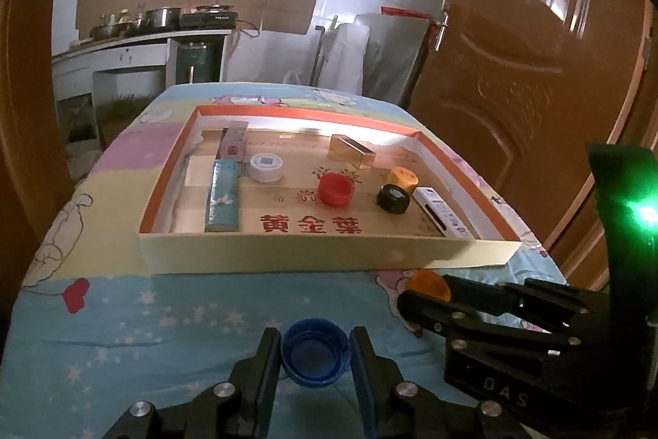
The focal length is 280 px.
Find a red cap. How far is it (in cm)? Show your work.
Location: (336, 188)
Edge pixels: (318, 186), (353, 193)
Size in pixels = √((353 - 318)² + (193 - 186)²) = 36 px
Physical size ≈ 3.0 cm
Distance = focal length × physical size / size in pixels = 280 × 3.0 / 36 = 23.3 cm
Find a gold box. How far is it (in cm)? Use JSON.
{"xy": [351, 151], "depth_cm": 27.7}
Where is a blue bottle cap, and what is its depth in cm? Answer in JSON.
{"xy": [314, 357], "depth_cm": 11.4}
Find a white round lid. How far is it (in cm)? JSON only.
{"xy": [266, 167], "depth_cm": 22.2}
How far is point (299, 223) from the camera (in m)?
0.21
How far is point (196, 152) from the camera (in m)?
0.25
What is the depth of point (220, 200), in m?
0.19
